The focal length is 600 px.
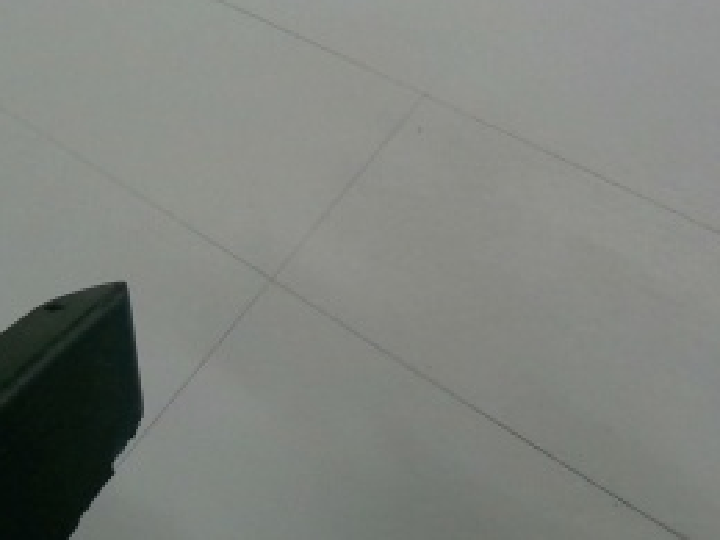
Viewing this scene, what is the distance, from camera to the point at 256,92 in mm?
237

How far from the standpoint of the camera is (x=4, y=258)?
21.2 cm

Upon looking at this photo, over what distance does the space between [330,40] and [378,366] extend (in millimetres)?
139

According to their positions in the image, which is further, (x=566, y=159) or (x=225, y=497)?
(x=566, y=159)

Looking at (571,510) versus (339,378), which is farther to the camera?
(339,378)

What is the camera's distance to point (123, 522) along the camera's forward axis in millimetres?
169

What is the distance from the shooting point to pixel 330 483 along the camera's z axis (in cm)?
16.9

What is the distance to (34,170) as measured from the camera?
22.9 cm

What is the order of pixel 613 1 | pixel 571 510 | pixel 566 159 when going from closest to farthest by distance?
pixel 571 510 < pixel 566 159 < pixel 613 1

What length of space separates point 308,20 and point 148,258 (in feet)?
0.40

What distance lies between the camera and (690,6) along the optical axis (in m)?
0.24

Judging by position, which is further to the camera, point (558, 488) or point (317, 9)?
point (317, 9)

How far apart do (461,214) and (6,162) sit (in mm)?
172

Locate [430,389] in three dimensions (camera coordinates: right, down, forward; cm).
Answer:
(2.1, 3.5, 17.8)

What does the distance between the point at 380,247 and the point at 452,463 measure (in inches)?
2.86

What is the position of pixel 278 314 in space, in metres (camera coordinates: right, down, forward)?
(-0.026, 0.014, 0.193)

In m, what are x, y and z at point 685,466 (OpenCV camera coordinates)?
(0.090, 0.054, 0.162)

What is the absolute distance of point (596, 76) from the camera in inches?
8.89

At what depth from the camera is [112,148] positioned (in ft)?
0.76

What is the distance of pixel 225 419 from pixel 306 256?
0.191 ft

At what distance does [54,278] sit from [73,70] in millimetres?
97

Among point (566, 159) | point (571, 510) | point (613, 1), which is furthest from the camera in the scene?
point (613, 1)

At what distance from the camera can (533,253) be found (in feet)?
0.64
